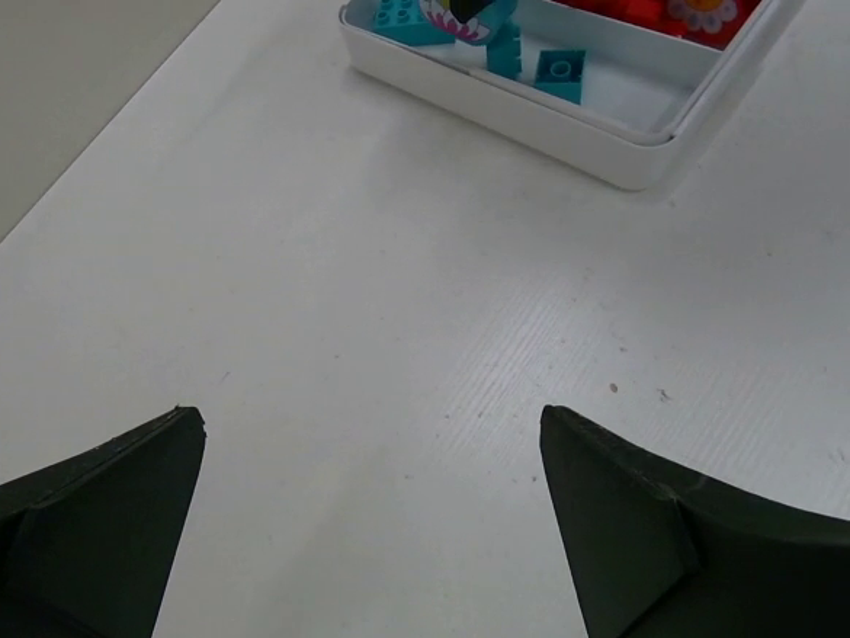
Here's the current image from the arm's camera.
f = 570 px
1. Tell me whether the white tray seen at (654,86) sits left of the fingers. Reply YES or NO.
NO
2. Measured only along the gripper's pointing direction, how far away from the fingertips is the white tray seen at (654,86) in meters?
About 0.301 meters
